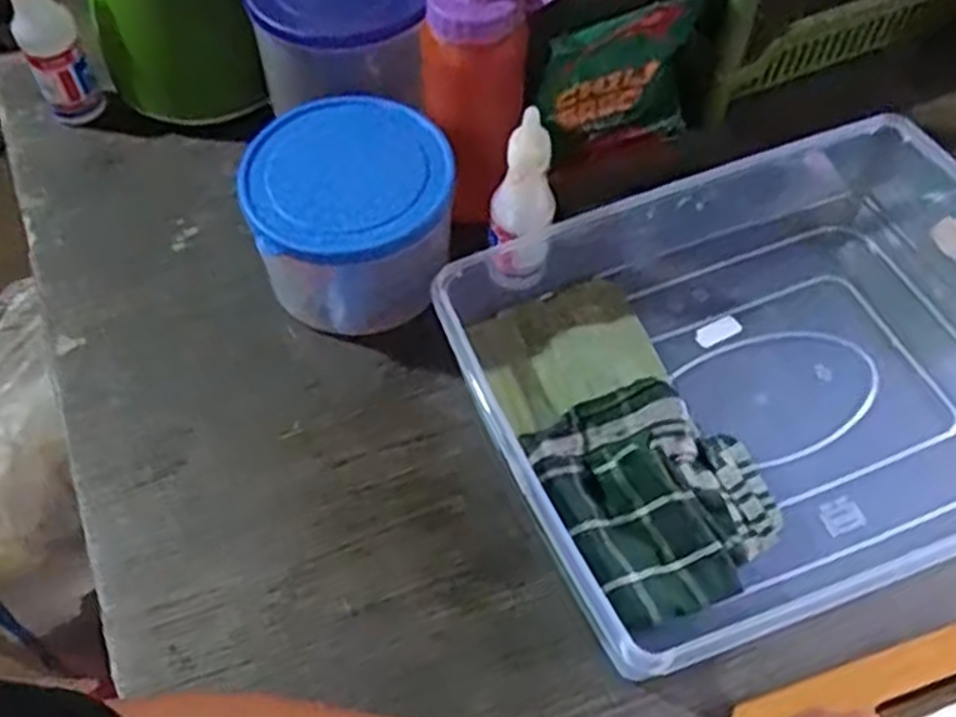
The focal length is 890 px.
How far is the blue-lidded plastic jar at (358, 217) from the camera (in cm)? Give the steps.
Endpoints: (348, 96), (348, 338)
Actual size ≈ 16.7 cm
Size in pixels = 338 - 96 = 242 px
Distance from the camera = focal length × actual size / size in pixels = 890 × 16.7 / 242 = 61.4 cm
